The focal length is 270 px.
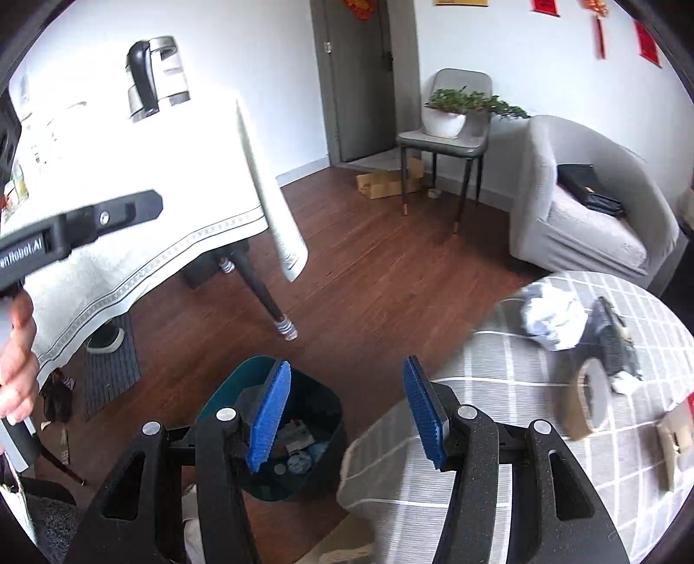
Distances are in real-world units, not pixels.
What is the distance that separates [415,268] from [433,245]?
0.625ft

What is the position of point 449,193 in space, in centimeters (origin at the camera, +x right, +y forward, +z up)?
(67.0, 155.2, 64.5)

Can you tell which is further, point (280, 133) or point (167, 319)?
point (280, 133)

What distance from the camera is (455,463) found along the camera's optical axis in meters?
0.06

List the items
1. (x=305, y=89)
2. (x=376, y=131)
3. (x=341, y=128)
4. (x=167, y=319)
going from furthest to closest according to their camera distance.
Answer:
(x=376, y=131) → (x=341, y=128) → (x=305, y=89) → (x=167, y=319)

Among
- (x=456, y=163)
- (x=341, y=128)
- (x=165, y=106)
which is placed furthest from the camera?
(x=341, y=128)

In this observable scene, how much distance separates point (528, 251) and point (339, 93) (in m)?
1.93

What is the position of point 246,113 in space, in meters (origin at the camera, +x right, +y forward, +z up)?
(-0.180, 0.376, 0.324)

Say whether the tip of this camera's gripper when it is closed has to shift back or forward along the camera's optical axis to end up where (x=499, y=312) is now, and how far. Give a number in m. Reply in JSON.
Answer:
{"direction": "forward", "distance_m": 0.063}

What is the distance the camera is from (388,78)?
6.431ft

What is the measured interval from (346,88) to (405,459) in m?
2.46

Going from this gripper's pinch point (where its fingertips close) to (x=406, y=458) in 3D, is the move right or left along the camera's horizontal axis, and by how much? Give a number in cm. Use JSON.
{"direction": "right", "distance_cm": 3.3}

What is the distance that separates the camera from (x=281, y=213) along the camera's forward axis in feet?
1.65

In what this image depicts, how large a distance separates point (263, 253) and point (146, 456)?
49.07 inches

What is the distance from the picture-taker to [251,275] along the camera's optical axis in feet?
2.17

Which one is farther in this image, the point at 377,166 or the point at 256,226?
the point at 377,166

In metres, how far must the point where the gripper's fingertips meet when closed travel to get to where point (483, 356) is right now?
0.10

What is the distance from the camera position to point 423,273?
1017mm

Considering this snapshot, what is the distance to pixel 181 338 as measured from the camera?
879 millimetres

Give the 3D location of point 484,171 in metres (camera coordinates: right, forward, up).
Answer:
(0.806, 1.285, 0.705)

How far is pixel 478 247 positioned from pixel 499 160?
0.59 m

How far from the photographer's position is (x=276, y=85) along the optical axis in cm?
141.7

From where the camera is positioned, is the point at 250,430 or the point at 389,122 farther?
the point at 389,122

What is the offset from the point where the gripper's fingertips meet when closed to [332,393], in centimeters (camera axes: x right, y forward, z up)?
(-2.3, 27.5, -12.3)

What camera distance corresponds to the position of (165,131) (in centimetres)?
29.2

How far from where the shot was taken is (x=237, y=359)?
799 millimetres

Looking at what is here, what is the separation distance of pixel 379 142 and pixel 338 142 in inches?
20.65
